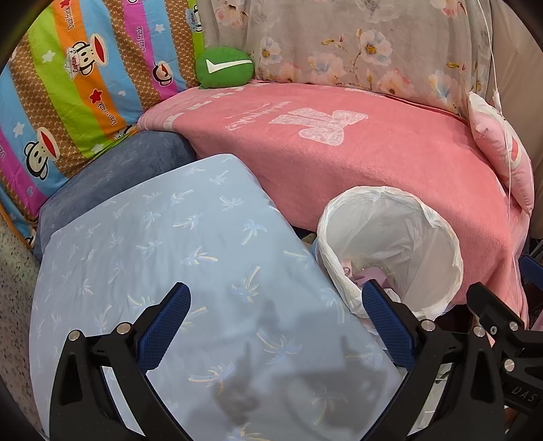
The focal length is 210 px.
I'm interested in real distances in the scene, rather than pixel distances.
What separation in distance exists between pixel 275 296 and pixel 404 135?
0.53 meters

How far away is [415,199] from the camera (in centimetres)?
32.3

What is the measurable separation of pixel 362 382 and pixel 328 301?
0.11m

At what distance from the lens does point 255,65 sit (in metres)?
1.03

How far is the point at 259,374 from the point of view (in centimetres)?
18.4

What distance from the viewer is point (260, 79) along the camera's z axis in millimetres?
1080

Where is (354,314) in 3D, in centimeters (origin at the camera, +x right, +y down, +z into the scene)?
(9.9, 11.3, 22.0)

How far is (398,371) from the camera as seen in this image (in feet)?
0.55

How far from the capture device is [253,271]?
0.28 meters

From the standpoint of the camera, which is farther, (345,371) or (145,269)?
(145,269)

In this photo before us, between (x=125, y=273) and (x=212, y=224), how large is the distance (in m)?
0.18

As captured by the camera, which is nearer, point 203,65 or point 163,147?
point 163,147

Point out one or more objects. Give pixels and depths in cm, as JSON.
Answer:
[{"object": "bin", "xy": [443, 238], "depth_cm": 27.9}, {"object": "light blue palm-print cloth", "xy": [176, 258], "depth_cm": 30.2}]

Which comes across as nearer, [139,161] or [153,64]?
[139,161]

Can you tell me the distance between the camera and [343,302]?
0.23 metres

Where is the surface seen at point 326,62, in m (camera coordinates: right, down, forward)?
(0.264, -0.768, 0.787)

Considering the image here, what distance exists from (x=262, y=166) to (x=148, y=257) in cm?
34.7

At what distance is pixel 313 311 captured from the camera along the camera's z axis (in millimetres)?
231
